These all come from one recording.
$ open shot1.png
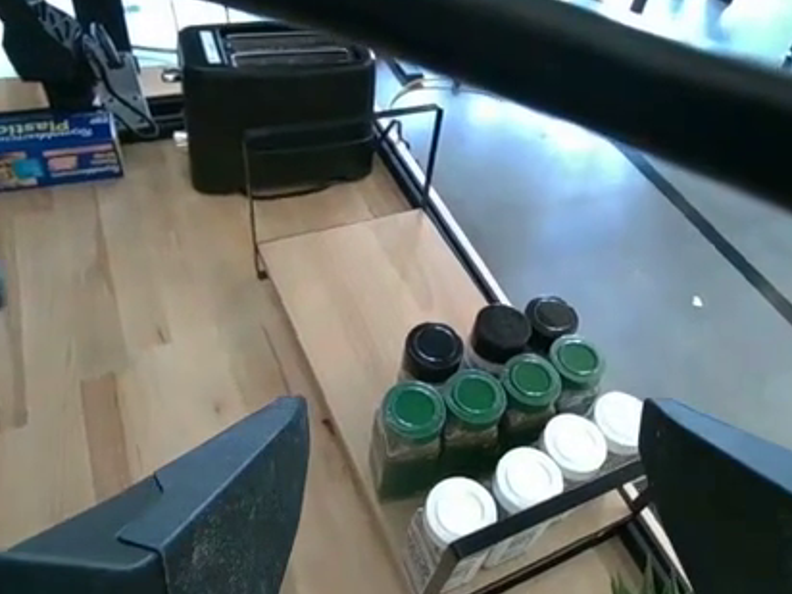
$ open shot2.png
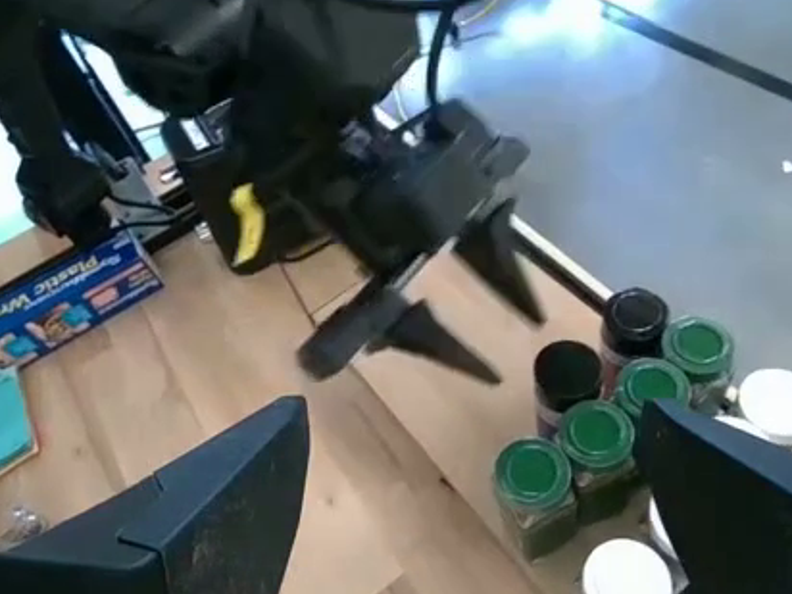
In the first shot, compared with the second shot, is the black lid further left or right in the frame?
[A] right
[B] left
B
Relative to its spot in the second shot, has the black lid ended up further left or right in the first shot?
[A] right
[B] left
B
